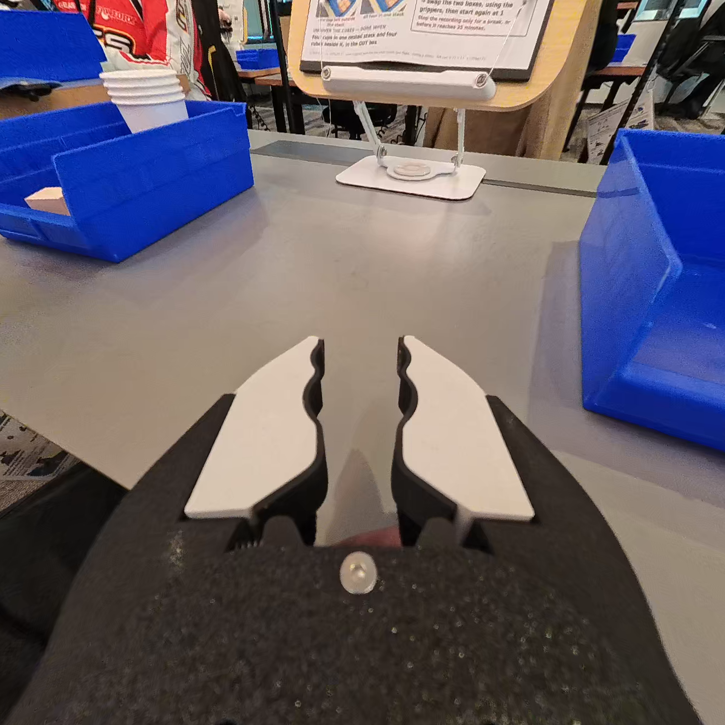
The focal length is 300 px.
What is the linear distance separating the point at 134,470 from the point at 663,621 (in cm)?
26.5

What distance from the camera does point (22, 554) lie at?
10.69 inches

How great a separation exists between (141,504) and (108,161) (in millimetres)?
373

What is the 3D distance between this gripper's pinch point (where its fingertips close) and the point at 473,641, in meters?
0.11

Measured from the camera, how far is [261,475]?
0.225ft

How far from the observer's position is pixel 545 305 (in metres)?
0.27

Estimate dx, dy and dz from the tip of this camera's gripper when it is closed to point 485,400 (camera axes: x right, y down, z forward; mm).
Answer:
(37, 21, -53)

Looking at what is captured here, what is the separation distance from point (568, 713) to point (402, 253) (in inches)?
13.72

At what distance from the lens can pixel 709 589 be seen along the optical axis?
0.13 meters

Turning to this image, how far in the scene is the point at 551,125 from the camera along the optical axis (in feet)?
4.14

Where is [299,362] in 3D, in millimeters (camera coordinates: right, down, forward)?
(-22, 0, 107)

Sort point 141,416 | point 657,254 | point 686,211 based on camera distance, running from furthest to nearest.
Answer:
point 686,211
point 141,416
point 657,254

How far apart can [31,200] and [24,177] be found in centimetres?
6.5

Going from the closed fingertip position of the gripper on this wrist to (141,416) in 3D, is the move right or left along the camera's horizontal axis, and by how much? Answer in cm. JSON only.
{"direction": "left", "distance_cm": 14.4}

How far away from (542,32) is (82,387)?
1.762 feet

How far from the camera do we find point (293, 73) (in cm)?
41.3

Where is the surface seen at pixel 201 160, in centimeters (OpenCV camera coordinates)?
(-20.5, -25.7, 38.7)

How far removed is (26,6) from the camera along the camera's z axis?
766 millimetres

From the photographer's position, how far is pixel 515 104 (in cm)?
34.0

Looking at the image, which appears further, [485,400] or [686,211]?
[686,211]

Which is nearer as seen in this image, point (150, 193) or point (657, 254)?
point (657, 254)

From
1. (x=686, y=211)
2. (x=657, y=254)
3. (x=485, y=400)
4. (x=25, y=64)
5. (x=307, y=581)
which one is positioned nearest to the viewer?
(x=307, y=581)

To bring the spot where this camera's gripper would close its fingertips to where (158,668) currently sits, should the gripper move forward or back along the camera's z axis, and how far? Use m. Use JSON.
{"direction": "back", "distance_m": 0.104}

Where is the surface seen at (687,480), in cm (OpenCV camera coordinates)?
(17.8, 6.5, 16.7)

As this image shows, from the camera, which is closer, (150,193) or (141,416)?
(141,416)

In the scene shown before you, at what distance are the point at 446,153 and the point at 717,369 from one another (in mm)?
584

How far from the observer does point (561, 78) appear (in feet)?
3.77
